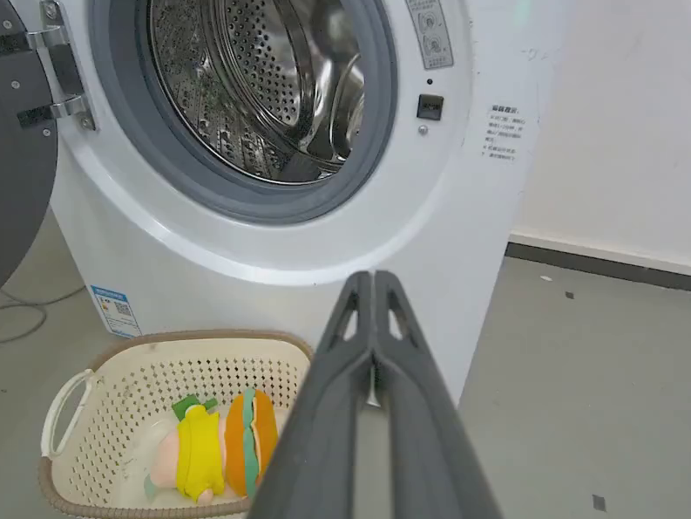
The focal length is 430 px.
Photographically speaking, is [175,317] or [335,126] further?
[335,126]

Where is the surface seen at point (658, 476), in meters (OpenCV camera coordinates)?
(0.453, 0.315, 0.584)

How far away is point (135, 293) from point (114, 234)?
10.9 cm

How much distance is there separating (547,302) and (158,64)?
2.669ft

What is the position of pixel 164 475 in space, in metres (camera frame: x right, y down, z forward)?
(-0.225, 0.269, 0.536)

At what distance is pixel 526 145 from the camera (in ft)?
1.187

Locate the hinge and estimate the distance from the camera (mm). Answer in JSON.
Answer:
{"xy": [58, 63], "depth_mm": 475}

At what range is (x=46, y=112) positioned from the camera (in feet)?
1.571

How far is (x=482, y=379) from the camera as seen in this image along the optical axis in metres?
0.727

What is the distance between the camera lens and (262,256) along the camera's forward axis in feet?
1.843

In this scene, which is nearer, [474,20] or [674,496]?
[474,20]

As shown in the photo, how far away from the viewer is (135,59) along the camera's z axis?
0.499 m

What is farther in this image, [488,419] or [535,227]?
[535,227]

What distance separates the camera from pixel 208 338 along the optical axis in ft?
1.992

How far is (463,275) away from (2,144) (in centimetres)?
50.2

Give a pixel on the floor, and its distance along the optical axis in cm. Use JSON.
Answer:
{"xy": [680, 402], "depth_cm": 68.3}

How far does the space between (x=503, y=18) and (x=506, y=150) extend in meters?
0.104

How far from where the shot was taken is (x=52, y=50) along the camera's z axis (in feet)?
1.525

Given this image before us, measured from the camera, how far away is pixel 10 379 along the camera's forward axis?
0.729 metres
